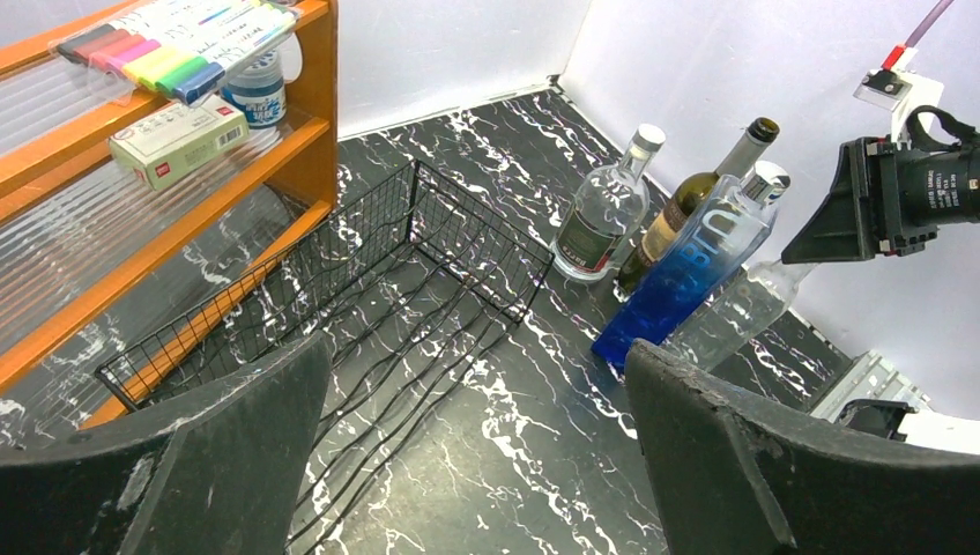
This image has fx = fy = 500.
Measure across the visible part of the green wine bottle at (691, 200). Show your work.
Real span ≈ 28.5 cm
Endpoints: (617, 278), (770, 120)
Apparent span = √((770 − 617)² + (278 − 120)²) = 220 px
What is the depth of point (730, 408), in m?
0.087
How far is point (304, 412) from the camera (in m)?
0.129
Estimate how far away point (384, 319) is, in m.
0.613
